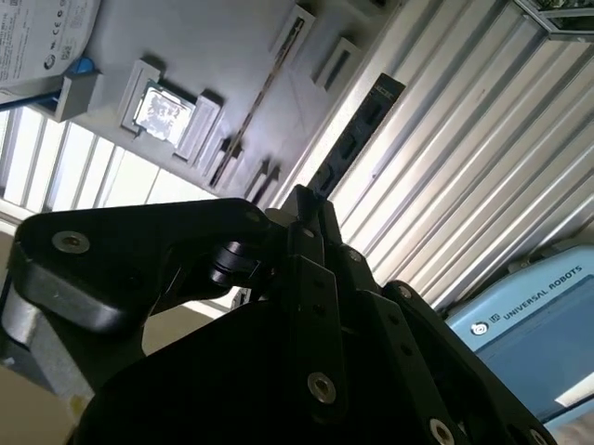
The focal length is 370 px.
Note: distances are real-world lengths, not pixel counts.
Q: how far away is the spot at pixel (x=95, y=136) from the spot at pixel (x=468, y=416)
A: 12.4 in
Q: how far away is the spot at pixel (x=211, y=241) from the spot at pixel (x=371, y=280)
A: 2.0 in
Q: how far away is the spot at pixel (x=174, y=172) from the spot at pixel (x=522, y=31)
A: 11.2 in
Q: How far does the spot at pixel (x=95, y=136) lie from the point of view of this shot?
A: 11.7 in
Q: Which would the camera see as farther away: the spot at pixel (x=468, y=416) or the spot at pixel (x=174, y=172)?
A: the spot at pixel (x=174, y=172)
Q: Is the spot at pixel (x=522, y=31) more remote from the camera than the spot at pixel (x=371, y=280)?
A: yes
